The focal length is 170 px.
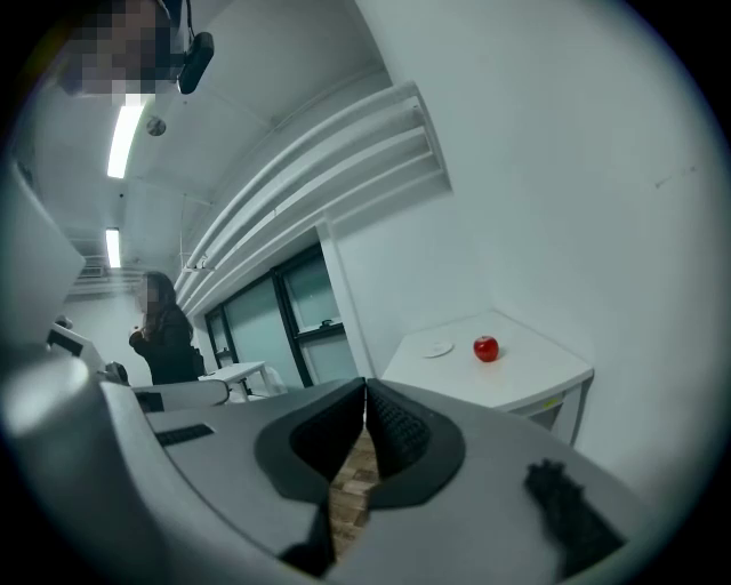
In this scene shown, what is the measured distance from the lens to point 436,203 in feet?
3.448

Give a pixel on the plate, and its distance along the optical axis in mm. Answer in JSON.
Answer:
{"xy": [436, 350], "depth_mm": 709}

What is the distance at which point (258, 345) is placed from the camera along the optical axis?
2.222 meters

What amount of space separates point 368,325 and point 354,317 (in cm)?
12.0

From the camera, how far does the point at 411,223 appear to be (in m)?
1.121

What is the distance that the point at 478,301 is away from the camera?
98.8 centimetres

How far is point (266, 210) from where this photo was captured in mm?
1222

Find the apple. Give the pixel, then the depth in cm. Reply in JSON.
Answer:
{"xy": [486, 350], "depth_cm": 44.6}

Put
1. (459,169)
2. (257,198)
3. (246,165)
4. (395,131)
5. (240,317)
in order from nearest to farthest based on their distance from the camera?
(459,169) < (395,131) < (257,198) < (246,165) < (240,317)

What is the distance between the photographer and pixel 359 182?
4.081 feet

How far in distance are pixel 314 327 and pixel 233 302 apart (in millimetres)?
1742

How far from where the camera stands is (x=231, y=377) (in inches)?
51.34

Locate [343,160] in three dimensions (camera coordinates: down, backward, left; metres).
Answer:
(-0.900, -1.017, 0.167)

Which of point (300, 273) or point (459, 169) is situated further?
point (300, 273)

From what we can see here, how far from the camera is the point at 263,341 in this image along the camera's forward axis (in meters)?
2.171

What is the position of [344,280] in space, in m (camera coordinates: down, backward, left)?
(-0.078, -1.295, 0.175)

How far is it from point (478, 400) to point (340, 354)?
61.64 inches

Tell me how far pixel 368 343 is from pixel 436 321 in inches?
20.94

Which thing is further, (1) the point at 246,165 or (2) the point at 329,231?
(1) the point at 246,165
